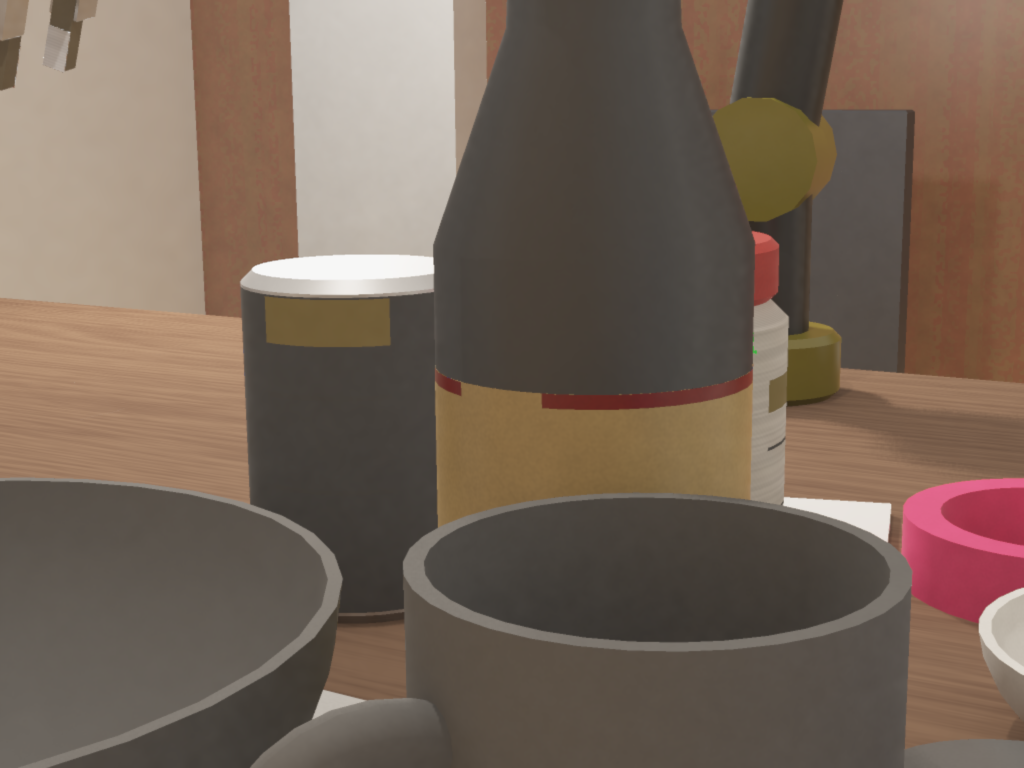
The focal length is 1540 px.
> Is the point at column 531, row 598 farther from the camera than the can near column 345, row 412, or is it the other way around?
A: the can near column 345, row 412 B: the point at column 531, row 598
A
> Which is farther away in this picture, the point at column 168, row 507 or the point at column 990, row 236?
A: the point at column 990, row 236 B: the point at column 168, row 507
A
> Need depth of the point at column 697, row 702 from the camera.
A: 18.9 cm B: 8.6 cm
A
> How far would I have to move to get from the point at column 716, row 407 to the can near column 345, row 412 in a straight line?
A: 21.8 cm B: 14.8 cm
A
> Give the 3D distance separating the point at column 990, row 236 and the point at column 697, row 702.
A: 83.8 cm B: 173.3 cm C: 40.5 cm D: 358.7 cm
D
